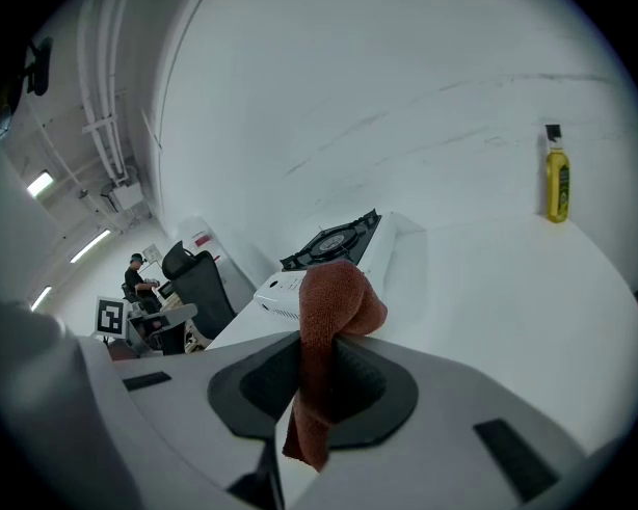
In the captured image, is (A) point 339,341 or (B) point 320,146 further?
(B) point 320,146

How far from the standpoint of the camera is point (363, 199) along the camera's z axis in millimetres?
429

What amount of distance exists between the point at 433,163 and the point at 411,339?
1.194ft

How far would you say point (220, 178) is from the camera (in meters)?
0.707

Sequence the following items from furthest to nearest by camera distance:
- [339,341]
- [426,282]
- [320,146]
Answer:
[320,146]
[426,282]
[339,341]

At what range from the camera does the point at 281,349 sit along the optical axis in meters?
0.075

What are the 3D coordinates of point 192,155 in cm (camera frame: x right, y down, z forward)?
(-78.7, -62.8, 72.3)

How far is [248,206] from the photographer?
0.720 m

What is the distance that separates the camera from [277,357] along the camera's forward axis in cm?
7.2

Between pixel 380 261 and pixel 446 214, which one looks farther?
pixel 446 214

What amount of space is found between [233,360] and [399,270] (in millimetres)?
332

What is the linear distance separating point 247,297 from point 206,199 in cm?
91.4

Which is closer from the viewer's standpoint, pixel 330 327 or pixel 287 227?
pixel 330 327

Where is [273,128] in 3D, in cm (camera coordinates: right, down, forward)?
(-14.4, -40.9, 41.4)

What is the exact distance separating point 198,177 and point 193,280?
67.6 centimetres

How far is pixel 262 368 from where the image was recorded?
0.202 ft

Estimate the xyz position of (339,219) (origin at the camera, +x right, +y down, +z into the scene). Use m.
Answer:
(0.067, -0.117, 0.511)

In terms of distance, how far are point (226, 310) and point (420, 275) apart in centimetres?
97.8

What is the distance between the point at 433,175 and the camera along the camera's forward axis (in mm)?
295

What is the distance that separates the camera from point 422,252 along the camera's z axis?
321mm

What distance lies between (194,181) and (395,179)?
1246 mm

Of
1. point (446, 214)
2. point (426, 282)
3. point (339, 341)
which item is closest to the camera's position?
point (339, 341)

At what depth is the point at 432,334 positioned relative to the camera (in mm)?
176
